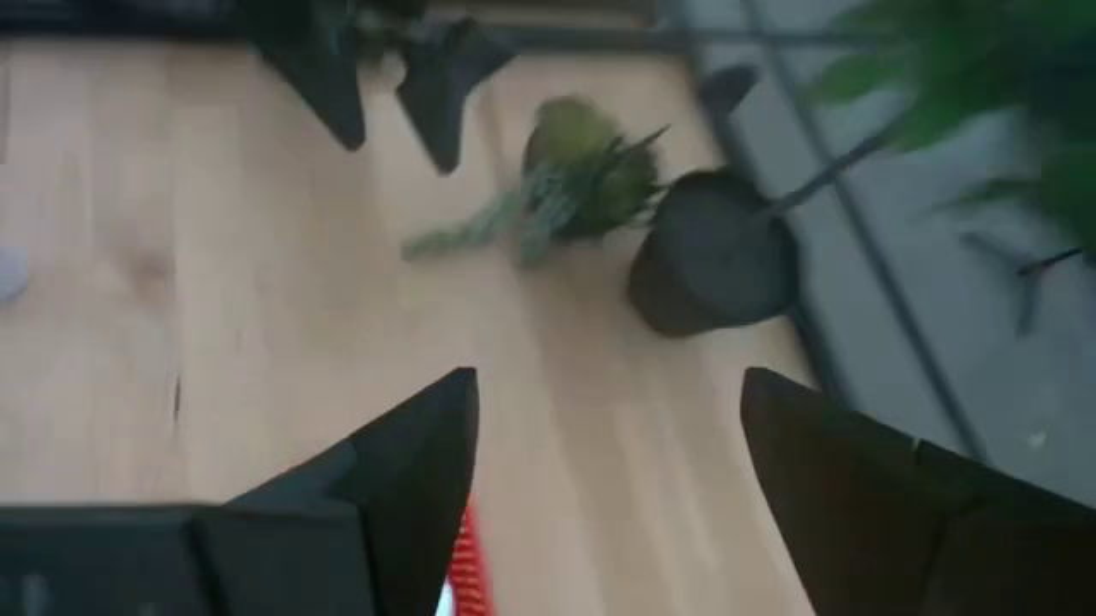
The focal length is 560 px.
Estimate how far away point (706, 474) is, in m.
0.43
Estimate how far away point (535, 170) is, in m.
0.41
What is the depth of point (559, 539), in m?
0.38
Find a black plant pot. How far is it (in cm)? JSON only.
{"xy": [713, 279], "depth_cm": 38.9}
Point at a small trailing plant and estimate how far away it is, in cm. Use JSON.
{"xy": [584, 194], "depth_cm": 40.6}
